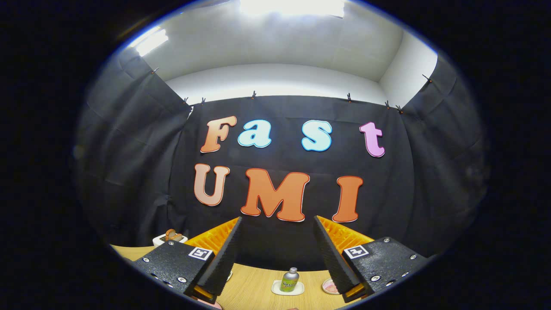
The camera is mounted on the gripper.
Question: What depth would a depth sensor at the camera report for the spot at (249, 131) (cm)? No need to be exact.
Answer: The distance between the lens and the spot at (249, 131) is 93 cm.

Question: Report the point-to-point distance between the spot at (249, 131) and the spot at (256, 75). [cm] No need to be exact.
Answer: The direct distance between the spot at (249, 131) and the spot at (256, 75) works out to 99 cm.

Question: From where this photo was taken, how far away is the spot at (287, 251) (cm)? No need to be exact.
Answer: In this image, the depth of the spot at (287, 251) is roughly 65 cm.

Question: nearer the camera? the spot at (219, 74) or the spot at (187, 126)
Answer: Of the spot at (219, 74) and the spot at (187, 126), nearest the camera position is the spot at (187, 126).

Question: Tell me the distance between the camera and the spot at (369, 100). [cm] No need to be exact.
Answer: Along the camera's viewing axis, the spot at (369, 100) is 120 cm out.

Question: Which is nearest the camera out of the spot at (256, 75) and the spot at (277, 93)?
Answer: In the depth comparison of the spot at (256, 75) and the spot at (277, 93), the closer one is the spot at (277, 93).

